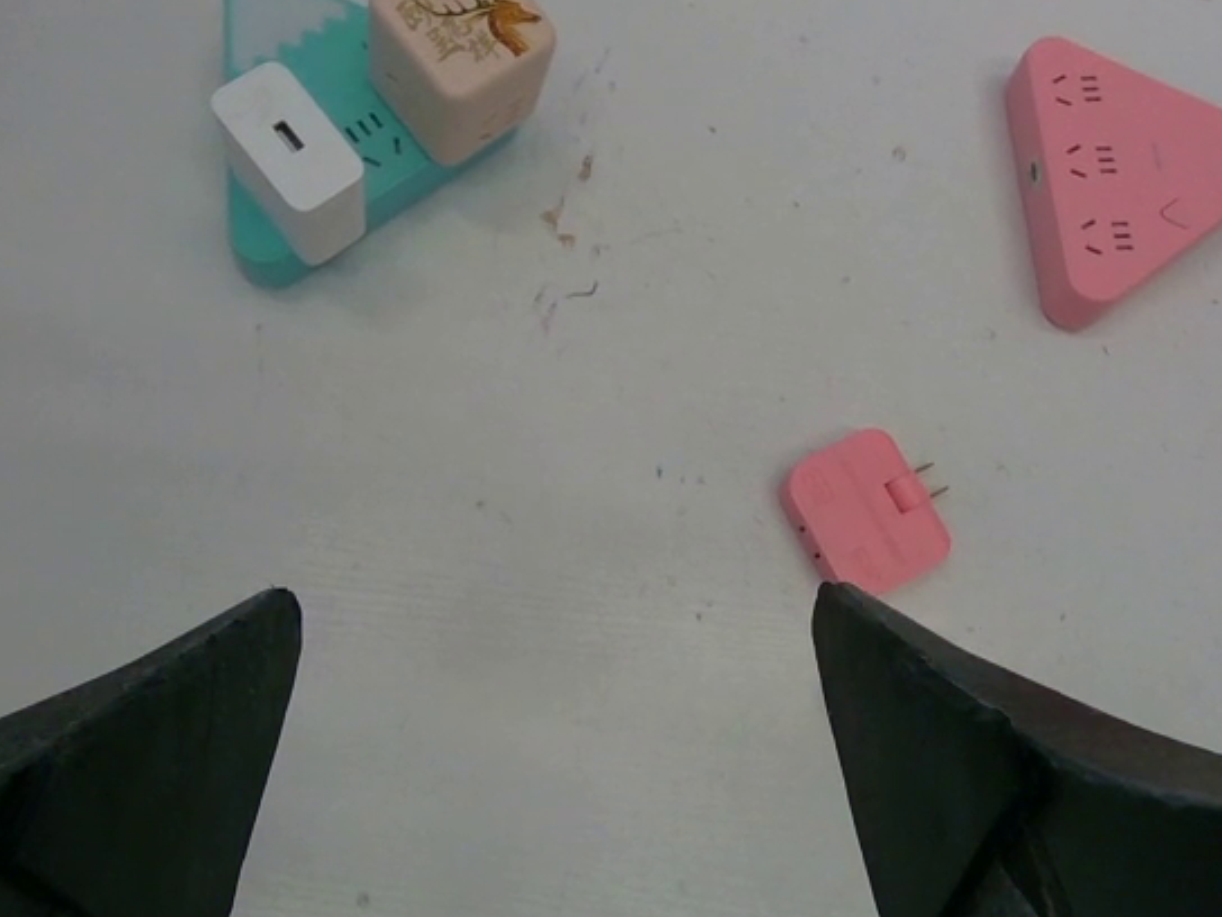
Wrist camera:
Imagine showing someone this image flipped left-to-right; which object would they see farther right, the beige cube plug at column 463, row 48 or the teal triangular socket at column 270, row 14?
Answer:
the teal triangular socket
If the hand sits mid-frame, which side of it, right or left, has more room to spare because of the white plug at column 293, row 160?
Answer:
right
A caption banner slides in from one edge of the photo. From which edge, bottom or top, must it come to cover the white plug at column 293, row 160 before the teal triangular socket at column 270, row 14?
Answer:
bottom
Would the claim 'the teal triangular socket at column 270, row 14 sits to the left of the beige cube plug at column 463, row 48 from the camera's view' be accurate?
Answer:
yes
Working up from the photo's lower edge, would the teal triangular socket at column 270, row 14 be met sooner than the white plug at column 293, row 160?
Answer:
no
